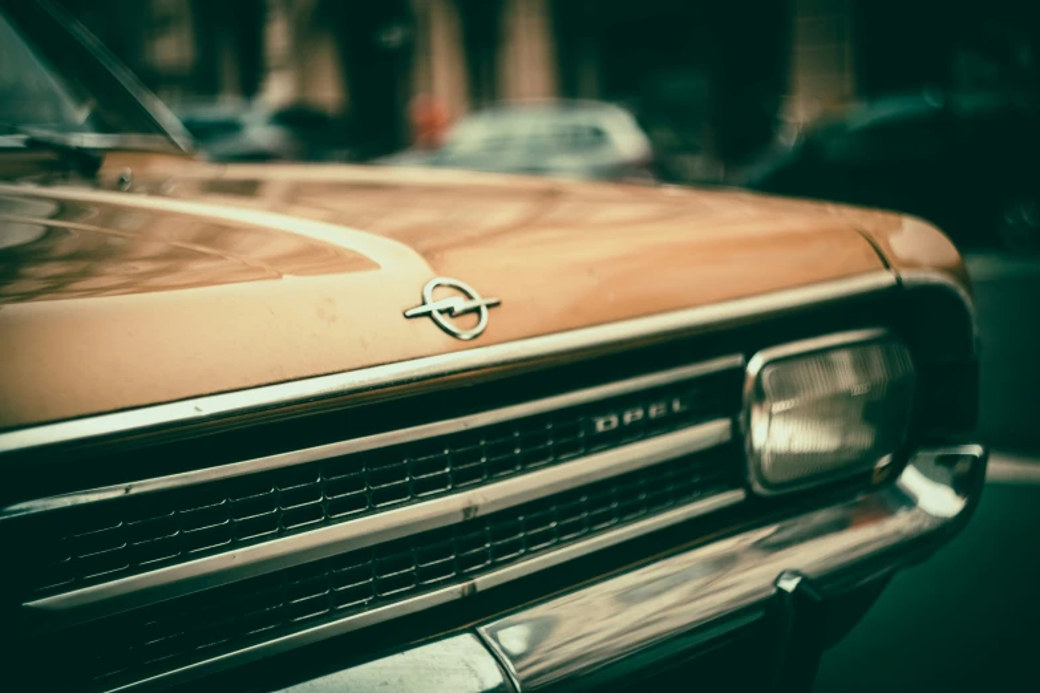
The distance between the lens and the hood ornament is 1.55 m.
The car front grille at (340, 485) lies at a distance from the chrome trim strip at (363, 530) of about 0.05 m.
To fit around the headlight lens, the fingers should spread 0.22 m.
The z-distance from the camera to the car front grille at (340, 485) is 1.53 m.
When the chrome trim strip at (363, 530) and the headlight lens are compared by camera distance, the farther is the headlight lens.
